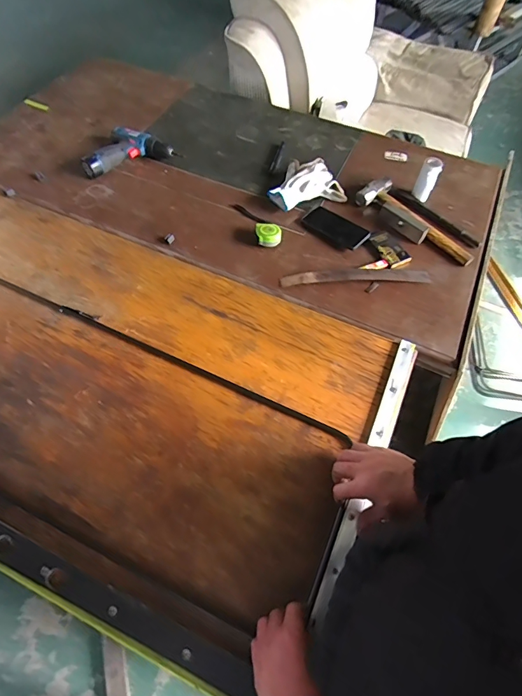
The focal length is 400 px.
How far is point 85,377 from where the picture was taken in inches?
30.20

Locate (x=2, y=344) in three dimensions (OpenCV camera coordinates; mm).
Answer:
(-509, -7, 795)

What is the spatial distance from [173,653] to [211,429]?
0.319 m

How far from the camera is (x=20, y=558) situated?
1.986 ft

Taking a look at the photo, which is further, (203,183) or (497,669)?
(203,183)

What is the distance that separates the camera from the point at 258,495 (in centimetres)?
66.7

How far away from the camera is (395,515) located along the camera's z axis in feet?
1.928

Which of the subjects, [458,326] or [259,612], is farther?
[458,326]

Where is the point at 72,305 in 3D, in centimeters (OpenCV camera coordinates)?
(-39.2, -8.9, 83.9)

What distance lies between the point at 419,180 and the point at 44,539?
107.0 centimetres

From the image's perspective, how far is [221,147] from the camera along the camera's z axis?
112.7 centimetres

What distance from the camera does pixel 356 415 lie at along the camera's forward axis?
734 mm

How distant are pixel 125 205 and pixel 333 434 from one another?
0.739 meters

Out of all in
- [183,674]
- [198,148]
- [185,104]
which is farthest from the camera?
[185,104]

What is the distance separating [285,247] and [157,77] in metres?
0.832

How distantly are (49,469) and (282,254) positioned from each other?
0.631 metres

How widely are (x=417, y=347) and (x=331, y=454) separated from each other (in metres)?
0.298

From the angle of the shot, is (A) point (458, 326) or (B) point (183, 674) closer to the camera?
(B) point (183, 674)

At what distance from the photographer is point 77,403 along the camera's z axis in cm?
74.1

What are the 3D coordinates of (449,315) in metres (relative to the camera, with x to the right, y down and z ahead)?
(0.393, -0.067, 0.844)

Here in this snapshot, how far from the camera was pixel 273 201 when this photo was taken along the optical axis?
993mm

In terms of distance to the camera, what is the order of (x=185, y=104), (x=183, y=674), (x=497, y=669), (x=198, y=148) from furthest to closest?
(x=185, y=104) → (x=198, y=148) → (x=183, y=674) → (x=497, y=669)

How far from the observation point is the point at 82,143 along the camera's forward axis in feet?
3.620
